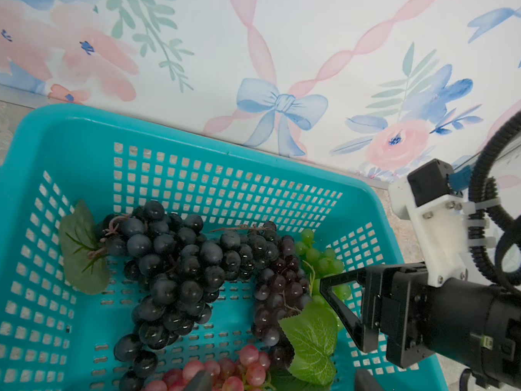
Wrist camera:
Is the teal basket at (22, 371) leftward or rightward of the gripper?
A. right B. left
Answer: B. left
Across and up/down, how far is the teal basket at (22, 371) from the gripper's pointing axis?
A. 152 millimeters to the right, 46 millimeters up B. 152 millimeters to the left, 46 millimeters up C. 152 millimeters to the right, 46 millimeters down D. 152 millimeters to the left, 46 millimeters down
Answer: D. 152 millimeters to the left, 46 millimeters down
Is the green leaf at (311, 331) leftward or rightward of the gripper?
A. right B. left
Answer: A. right
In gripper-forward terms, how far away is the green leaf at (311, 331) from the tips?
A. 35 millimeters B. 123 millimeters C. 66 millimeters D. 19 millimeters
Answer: B. 123 millimeters
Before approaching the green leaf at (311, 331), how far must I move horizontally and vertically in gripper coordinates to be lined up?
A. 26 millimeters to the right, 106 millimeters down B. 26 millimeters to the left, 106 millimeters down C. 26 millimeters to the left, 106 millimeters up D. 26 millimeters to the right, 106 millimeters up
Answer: A. 26 millimeters to the right, 106 millimeters down
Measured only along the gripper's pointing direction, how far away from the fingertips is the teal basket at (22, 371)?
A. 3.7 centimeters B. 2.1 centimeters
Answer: A. 3.7 centimeters
